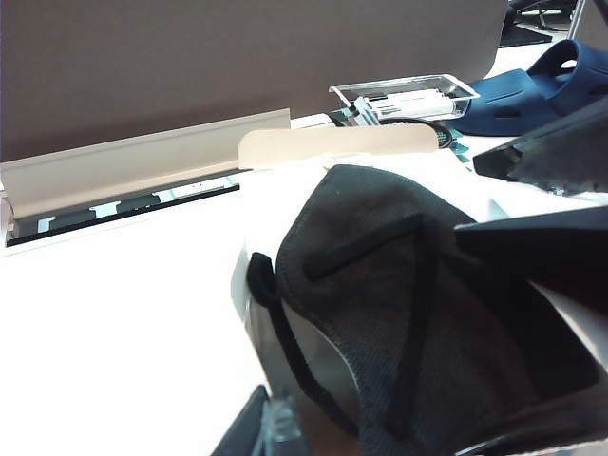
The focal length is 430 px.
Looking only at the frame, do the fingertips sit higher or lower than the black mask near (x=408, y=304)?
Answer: lower
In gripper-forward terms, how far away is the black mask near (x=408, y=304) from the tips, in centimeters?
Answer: 5.4cm
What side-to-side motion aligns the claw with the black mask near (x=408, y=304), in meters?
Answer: right by 0.042m
